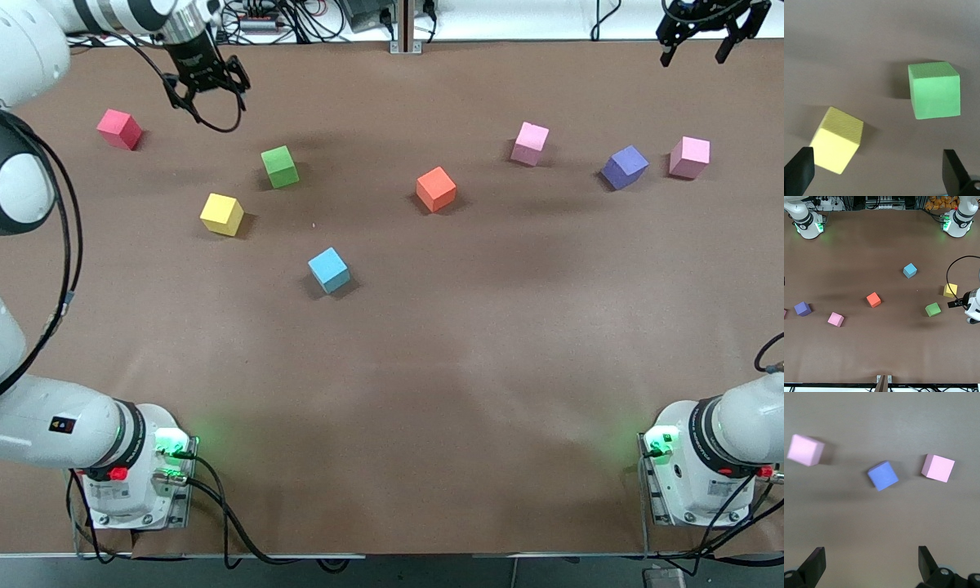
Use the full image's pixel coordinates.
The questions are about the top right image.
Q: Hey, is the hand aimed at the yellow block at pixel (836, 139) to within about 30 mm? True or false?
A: False
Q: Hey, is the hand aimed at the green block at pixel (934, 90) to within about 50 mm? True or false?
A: False
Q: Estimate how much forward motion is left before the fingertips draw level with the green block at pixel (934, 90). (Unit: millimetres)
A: 116 mm
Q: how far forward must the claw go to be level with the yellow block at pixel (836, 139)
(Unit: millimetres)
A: 136 mm
